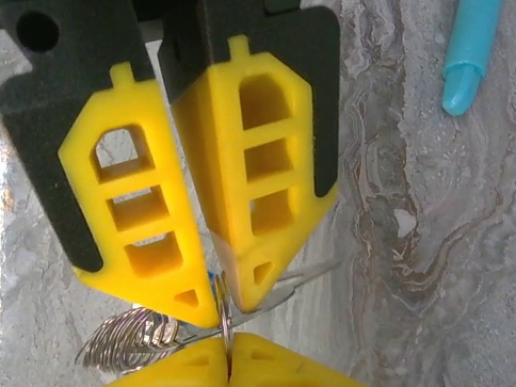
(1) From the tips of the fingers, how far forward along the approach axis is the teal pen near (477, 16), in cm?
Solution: 30.7
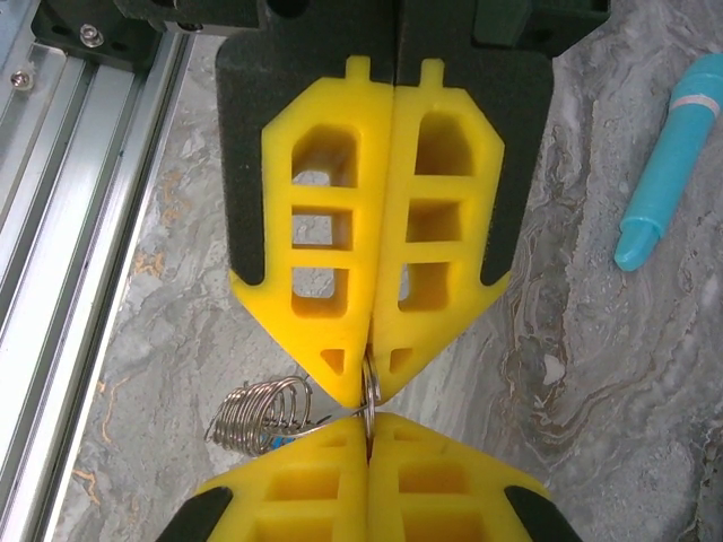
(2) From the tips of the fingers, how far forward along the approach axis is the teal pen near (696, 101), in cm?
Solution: 33.3
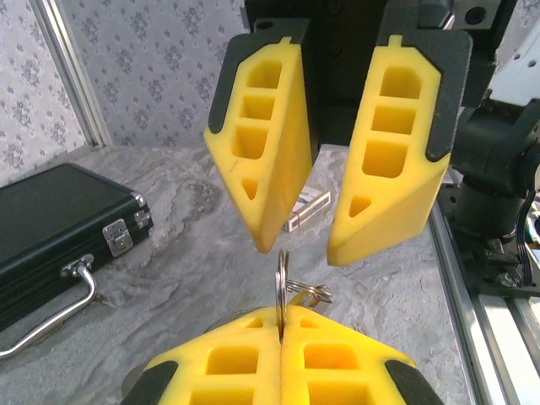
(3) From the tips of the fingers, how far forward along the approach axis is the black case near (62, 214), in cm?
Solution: 26.1
